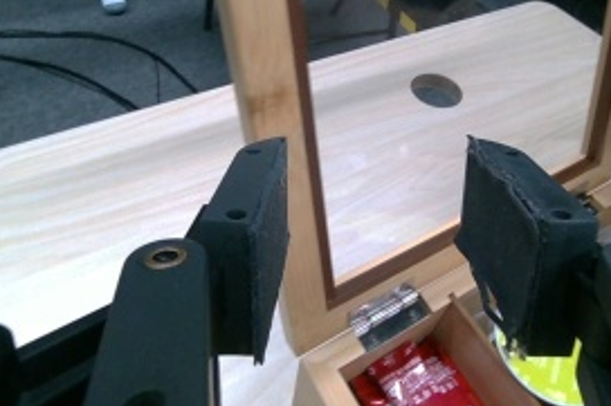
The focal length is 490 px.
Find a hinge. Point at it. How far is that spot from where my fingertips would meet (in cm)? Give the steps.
Where the fingertips would meet: pixel (378, 187), depth ≈ 11.4 cm
Hinge: pixel (398, 308), depth ≈ 23.3 cm
Forward = object depth - fingertip depth = 23.3 - 11.4 = 11.9 cm
Right of the fingertips ≈ 2.0 cm
Down from the fingertips ≈ 6.6 cm
Distance = √(forward² + right² + down²) = √(11.9² + 2.0² + 6.6²) = 13.8 cm
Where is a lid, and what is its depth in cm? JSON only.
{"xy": [378, 146], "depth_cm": 20.2}
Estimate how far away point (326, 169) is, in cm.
19.0
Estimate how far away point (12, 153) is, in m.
0.359
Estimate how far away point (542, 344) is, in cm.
7.9
